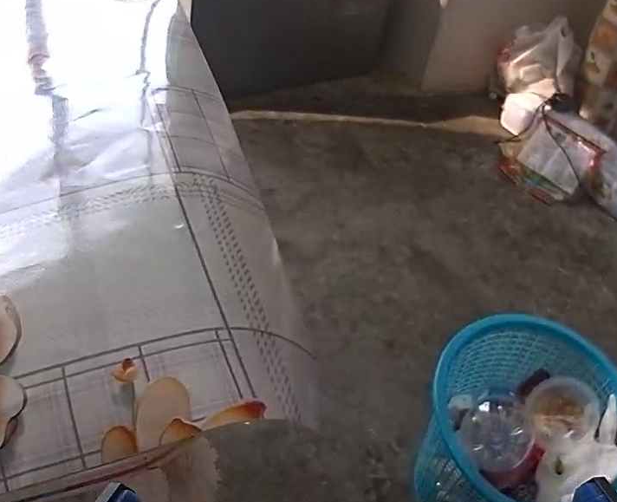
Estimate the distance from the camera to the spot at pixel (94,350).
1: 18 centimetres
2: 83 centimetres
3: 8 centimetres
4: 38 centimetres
1
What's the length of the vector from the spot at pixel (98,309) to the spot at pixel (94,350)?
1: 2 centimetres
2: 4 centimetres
1
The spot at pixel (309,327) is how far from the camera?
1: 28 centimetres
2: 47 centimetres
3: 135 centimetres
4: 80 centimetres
4
